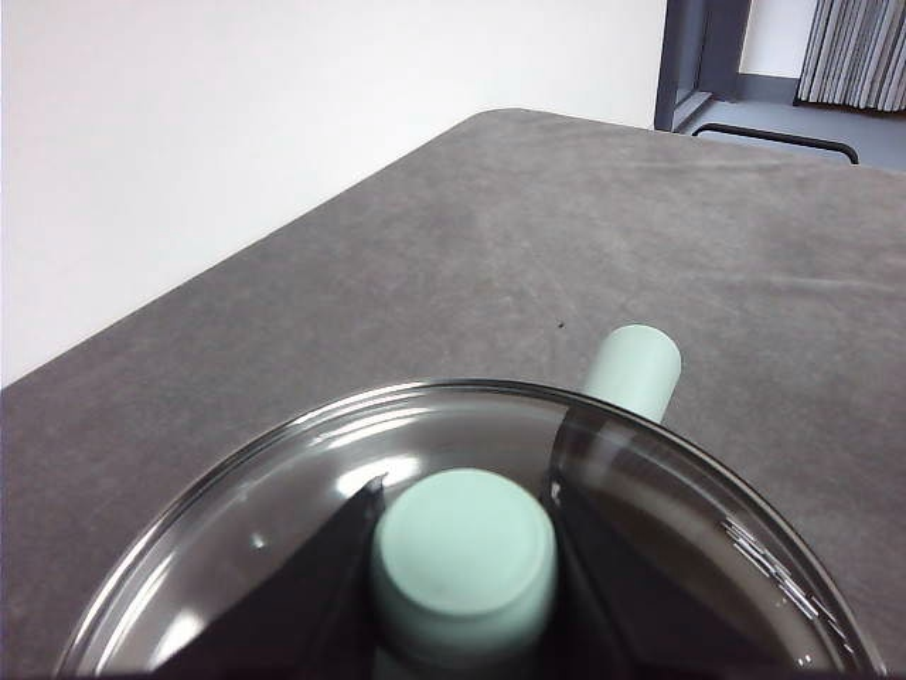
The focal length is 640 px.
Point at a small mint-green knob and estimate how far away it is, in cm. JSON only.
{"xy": [463, 551], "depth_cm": 9.7}
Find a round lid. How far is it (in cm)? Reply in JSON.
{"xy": [684, 510], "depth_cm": 15.9}
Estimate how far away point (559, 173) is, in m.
0.645
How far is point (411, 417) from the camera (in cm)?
18.1
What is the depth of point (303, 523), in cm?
16.1
